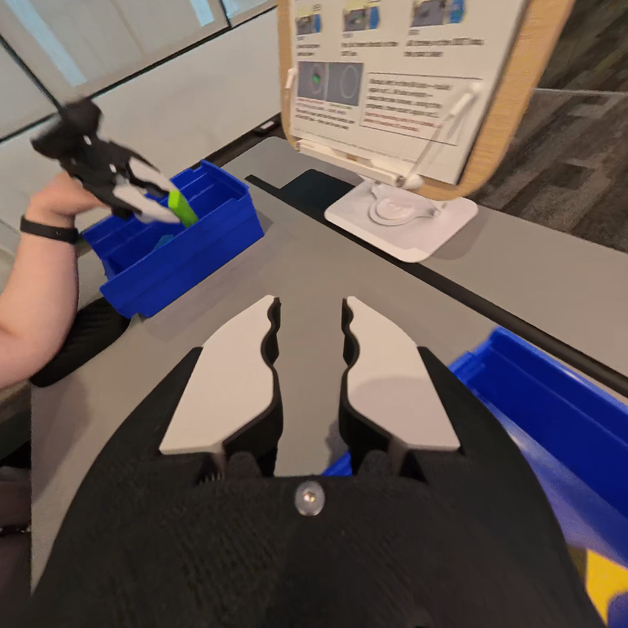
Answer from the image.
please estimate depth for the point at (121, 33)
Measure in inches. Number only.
76.7
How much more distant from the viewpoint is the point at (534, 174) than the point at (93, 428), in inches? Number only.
42.4
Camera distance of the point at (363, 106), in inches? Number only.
11.9
